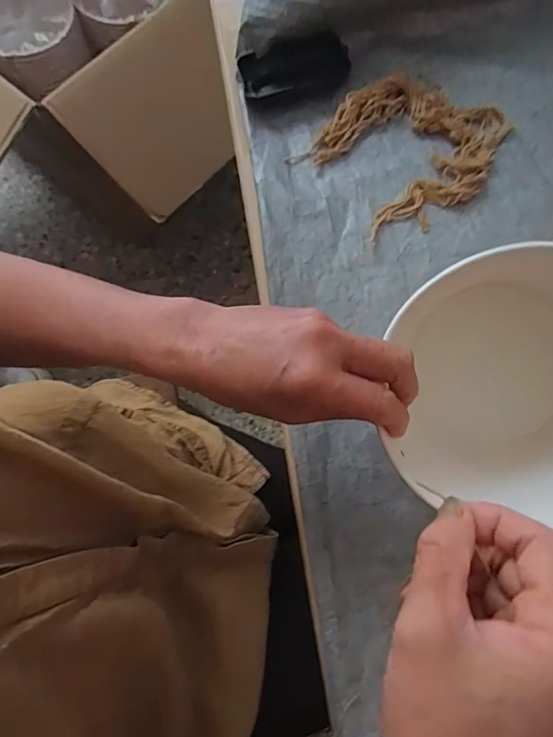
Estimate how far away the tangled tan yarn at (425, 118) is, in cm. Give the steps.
Edges: (494, 106), (371, 239)
Actual span ~ 18.2 cm
Span in the image = sqrt((494 - 371)**2 + (239 - 106)**2) = 181 px
Focal length ~ 460 px
Depth = focal length * actual span / span in the image = 460 * 18.2 / 181 = 46.3 cm
